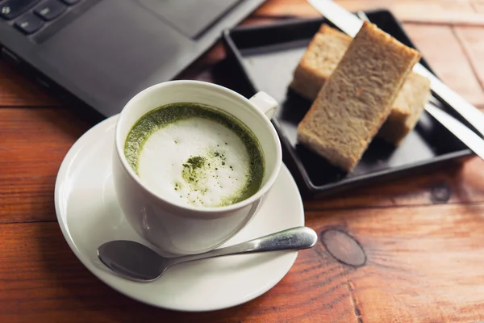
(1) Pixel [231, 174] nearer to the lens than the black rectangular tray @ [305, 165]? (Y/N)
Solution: Y
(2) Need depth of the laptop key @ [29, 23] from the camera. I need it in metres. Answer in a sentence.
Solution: Looking through the camera, the laptop key @ [29, 23] is about 0.506 m away.
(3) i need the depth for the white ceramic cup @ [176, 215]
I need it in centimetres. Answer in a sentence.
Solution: The camera is separated from the white ceramic cup @ [176, 215] by 39.3 cm.
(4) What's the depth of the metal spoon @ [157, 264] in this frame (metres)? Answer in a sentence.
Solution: The range from the camera to the metal spoon @ [157, 264] is 0.421 m.
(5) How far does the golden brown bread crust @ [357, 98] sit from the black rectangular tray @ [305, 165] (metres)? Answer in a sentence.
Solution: The black rectangular tray @ [305, 165] and the golden brown bread crust @ [357, 98] sit about 0.061 m from each other.
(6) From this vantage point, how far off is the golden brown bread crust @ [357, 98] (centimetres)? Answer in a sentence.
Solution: Seen from the camera, the golden brown bread crust @ [357, 98] lies at a depth of 54.4 cm.
